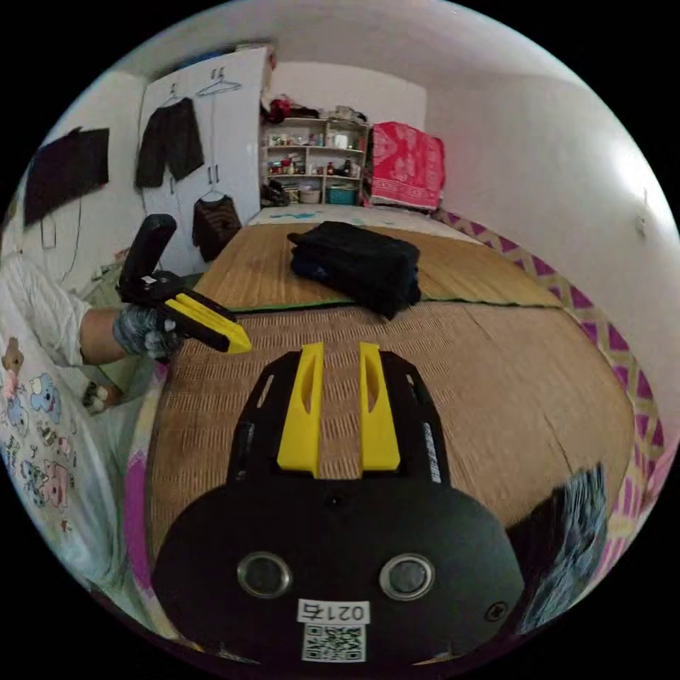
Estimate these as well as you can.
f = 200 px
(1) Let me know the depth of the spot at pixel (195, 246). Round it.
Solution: That's 194cm.
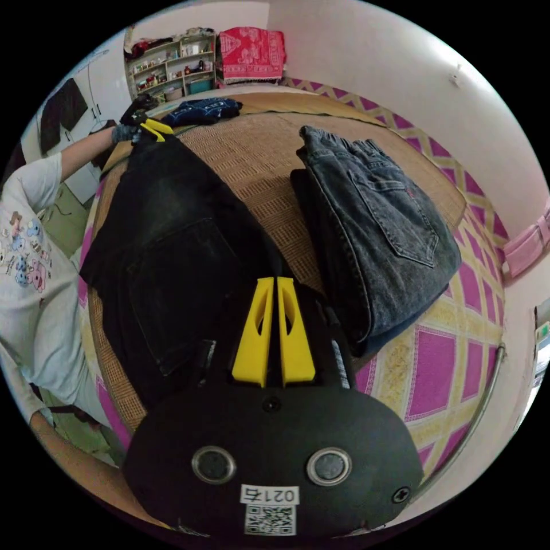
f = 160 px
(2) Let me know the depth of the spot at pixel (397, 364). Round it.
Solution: That's 22cm.
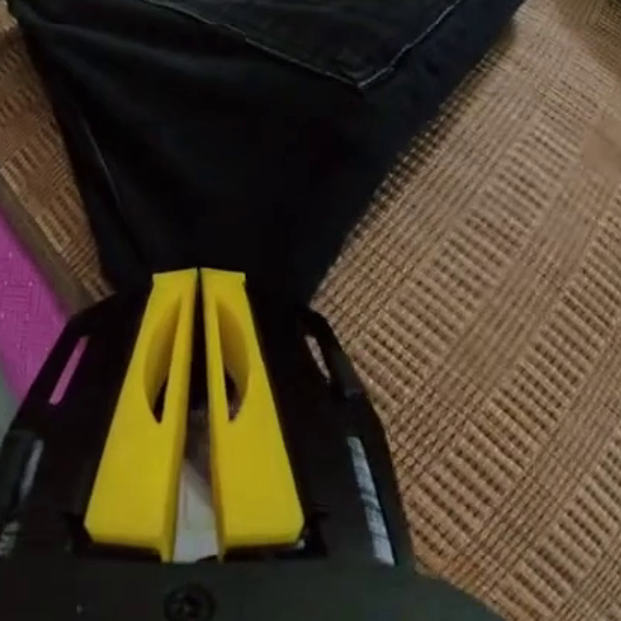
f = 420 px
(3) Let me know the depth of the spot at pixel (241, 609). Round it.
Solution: That's 5cm.
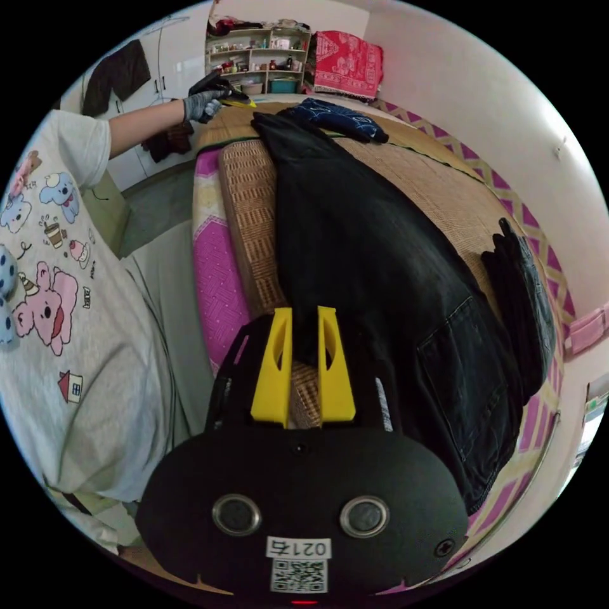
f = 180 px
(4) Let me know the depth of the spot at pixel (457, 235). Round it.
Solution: That's 36cm.
